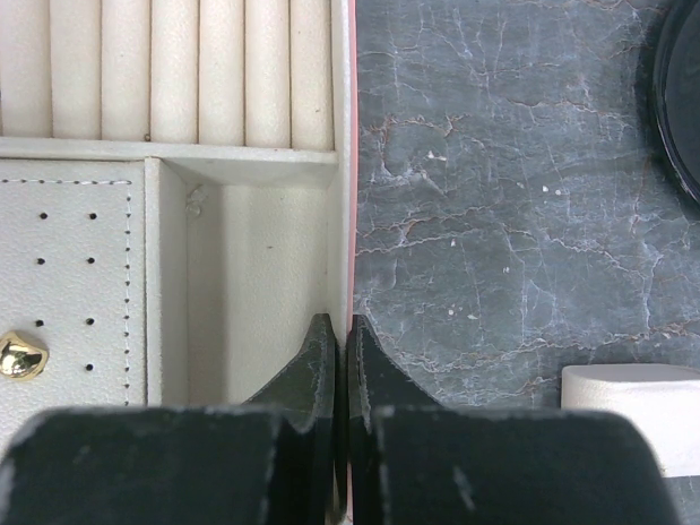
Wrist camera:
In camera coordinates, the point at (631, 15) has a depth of 23 cm.
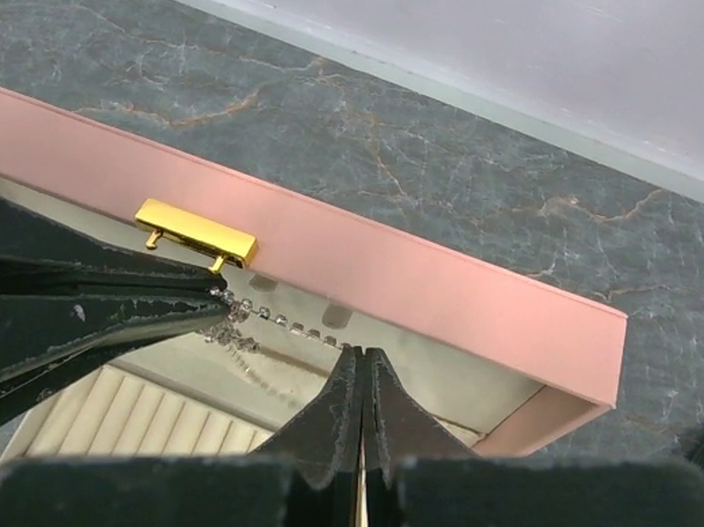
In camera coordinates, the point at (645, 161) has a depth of 44 cm.
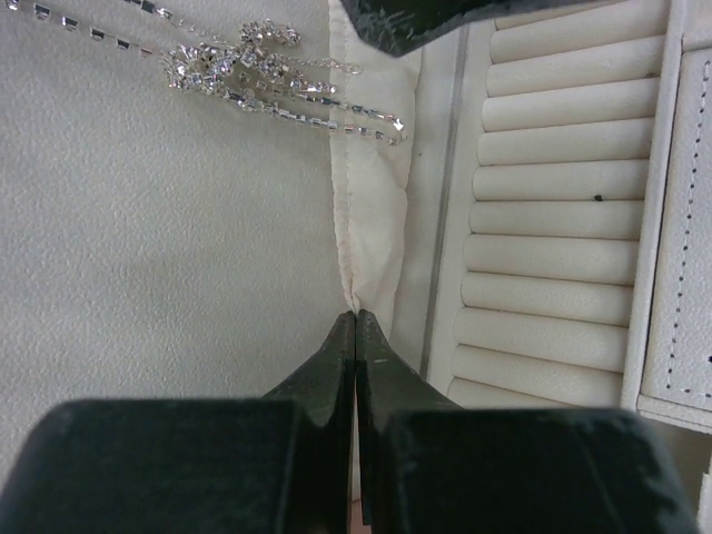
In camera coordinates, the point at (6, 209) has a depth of 9 cm.
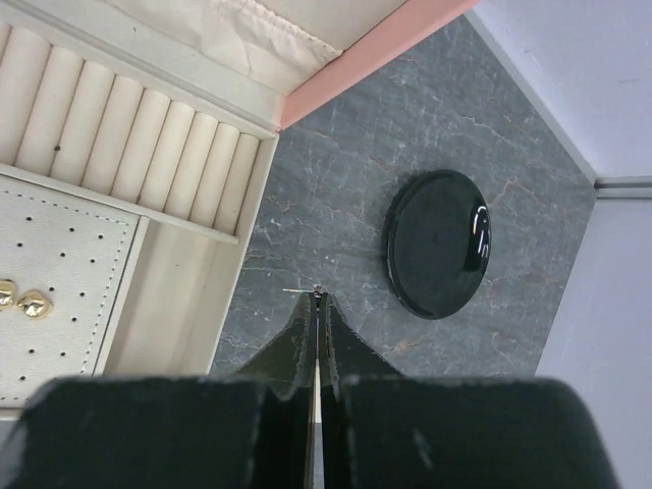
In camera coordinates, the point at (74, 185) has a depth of 18 cm.
